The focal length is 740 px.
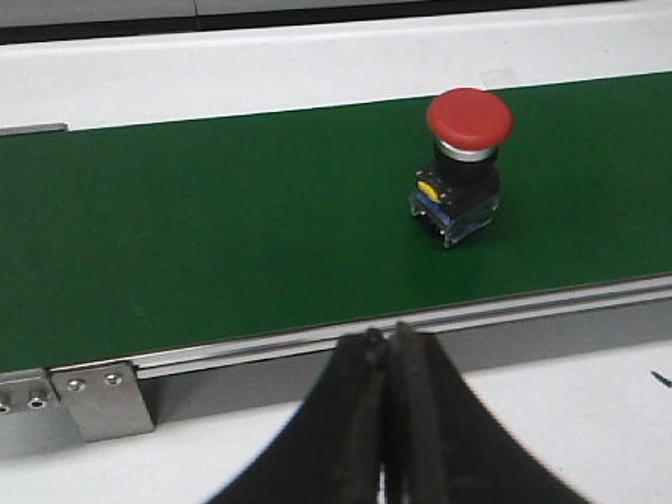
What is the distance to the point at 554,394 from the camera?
0.402 metres

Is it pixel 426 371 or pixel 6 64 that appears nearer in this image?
pixel 426 371

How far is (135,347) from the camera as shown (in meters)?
0.339

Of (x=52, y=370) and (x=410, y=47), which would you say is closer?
(x=52, y=370)

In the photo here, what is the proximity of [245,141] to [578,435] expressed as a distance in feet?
0.786

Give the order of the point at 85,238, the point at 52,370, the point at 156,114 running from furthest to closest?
the point at 156,114
the point at 85,238
the point at 52,370

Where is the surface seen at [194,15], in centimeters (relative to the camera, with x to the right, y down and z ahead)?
(-11.1, -18.6, 58.6)

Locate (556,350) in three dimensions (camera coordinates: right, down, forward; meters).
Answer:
(0.125, 0.056, 0.419)

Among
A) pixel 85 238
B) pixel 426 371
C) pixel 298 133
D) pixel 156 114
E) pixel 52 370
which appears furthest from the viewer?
pixel 156 114

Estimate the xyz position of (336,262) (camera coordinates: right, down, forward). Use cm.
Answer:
(0.0, 0.5, 36.8)

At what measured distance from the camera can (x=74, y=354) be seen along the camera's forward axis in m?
0.337

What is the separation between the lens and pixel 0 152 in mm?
411

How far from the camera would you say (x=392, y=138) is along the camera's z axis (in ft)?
1.381

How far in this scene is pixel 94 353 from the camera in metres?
0.337

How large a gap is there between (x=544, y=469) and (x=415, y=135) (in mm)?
357

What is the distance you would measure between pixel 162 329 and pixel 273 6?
1.104 feet

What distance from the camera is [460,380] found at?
100mm

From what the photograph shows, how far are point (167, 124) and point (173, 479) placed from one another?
0.623ft

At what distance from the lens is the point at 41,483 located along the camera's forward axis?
14.69 inches

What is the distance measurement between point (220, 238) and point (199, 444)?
10.4 cm

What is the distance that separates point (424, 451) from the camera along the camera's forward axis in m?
0.083

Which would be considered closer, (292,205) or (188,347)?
(188,347)

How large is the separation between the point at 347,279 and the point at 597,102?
20.2 cm
